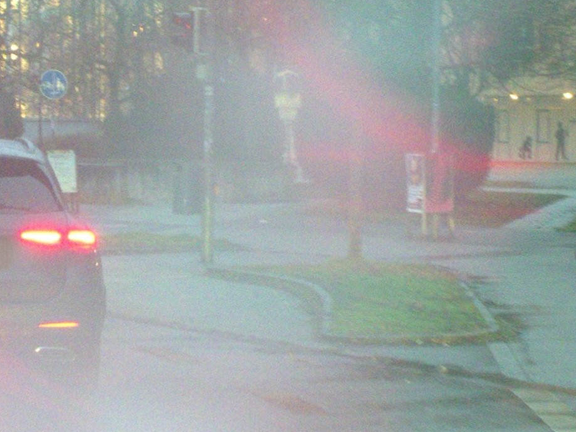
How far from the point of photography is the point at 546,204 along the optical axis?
3971 cm

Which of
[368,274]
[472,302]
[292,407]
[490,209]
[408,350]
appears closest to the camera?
[292,407]

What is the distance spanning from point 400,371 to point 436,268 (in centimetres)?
919

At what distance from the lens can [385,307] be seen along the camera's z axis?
19.3 metres

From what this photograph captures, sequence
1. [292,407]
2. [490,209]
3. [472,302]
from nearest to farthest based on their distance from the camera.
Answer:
[292,407], [472,302], [490,209]

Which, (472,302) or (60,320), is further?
(472,302)

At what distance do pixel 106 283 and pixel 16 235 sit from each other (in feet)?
1.83

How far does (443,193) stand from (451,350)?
46.5ft

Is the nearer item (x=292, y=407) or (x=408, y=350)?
(x=292, y=407)

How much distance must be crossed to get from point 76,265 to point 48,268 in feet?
0.51

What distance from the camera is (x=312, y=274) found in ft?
77.0

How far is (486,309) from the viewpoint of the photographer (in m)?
19.5

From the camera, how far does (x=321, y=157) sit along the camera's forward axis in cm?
5301

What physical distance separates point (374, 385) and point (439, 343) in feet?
9.99

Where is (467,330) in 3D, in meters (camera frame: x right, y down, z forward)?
(1.47, 0.93, 17.64)

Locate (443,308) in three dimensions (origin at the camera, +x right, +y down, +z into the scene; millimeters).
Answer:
(1396, 830, 19374)

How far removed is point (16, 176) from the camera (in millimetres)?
11516

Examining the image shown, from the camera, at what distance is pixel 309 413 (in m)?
12.3

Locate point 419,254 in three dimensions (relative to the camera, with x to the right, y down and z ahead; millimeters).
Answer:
(1567, 458, 25655)

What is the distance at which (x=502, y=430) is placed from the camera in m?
12.0

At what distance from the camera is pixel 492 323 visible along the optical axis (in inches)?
712

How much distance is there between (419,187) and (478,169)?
118 cm

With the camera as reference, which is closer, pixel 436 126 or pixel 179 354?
pixel 179 354
